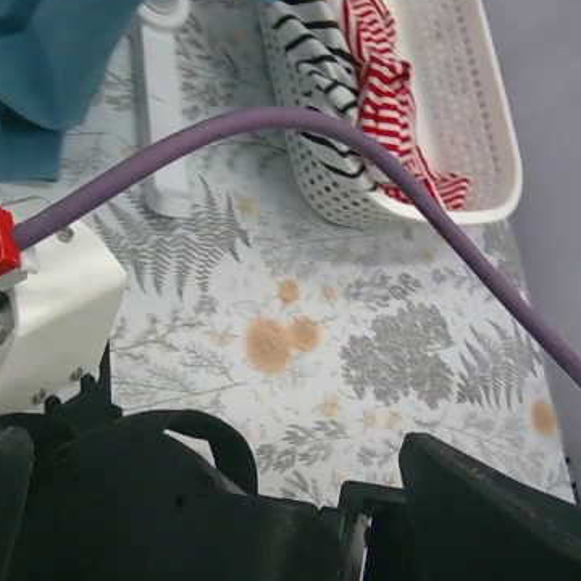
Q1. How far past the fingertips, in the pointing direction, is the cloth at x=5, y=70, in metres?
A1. Roughly 0.315 metres.

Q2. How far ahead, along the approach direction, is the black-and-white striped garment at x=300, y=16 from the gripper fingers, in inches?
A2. Roughly 16.3 inches.

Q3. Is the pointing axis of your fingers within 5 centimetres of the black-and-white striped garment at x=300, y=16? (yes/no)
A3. No.

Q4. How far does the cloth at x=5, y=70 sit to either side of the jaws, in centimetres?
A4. Left by 13.6 centimetres.

